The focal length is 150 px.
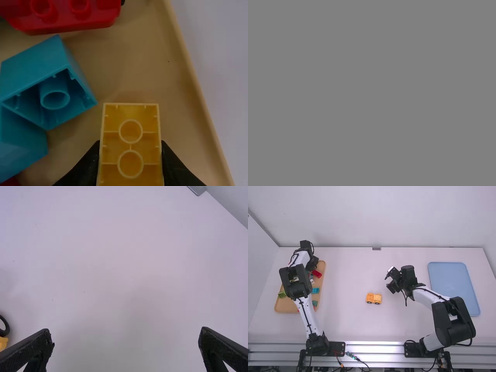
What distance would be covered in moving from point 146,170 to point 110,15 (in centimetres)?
8.2

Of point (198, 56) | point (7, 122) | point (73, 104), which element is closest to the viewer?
point (7, 122)

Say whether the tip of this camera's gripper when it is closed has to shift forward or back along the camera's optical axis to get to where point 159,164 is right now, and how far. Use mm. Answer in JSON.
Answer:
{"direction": "back", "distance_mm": 18}

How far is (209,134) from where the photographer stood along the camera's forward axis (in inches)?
4.21

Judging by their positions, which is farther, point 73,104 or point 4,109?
point 73,104

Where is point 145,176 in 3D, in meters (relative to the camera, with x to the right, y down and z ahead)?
(0.009, 0.042, 0.078)

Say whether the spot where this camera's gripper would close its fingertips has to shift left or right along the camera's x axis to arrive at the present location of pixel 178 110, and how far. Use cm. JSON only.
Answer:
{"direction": "right", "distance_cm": 3.5}

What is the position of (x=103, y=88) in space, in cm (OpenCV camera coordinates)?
(-1.5, -0.4, 9.7)

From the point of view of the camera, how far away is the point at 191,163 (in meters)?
0.109

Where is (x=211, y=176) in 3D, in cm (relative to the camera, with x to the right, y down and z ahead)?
(6.2, 6.1, 11.1)

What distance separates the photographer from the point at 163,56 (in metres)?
0.099

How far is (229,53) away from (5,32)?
145 millimetres

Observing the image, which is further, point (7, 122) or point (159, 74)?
point (159, 74)

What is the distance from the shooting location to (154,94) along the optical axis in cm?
10.1

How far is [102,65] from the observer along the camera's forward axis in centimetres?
9.5

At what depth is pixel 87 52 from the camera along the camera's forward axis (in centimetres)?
9.4

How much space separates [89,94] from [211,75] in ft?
0.284

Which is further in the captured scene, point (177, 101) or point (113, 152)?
point (177, 101)

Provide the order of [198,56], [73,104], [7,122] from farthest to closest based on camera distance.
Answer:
[198,56] → [73,104] → [7,122]

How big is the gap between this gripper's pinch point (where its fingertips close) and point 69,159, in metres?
0.039

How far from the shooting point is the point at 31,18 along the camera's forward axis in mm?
70

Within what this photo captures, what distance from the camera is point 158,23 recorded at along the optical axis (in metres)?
0.096

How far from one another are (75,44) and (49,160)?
76mm

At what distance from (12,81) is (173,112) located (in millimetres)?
91

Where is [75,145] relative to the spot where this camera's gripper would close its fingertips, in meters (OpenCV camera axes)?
(-0.034, -0.001, 0.003)

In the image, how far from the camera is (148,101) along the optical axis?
10.1 cm

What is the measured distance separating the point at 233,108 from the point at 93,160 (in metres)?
0.107
